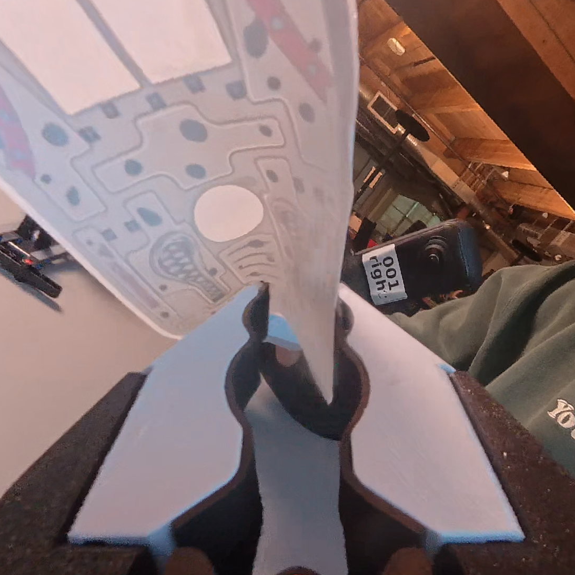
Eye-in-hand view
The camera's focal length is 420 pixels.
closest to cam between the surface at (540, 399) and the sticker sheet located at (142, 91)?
The closer one is the sticker sheet located at (142, 91).
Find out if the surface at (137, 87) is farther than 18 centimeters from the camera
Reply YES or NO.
NO.
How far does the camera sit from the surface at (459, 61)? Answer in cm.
Depth: 381.0 centimeters.
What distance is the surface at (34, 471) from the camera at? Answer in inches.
2.9 inches.
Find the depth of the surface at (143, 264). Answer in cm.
Maybe 13.7 centimeters.
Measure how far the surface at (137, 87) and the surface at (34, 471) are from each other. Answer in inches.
3.2 inches
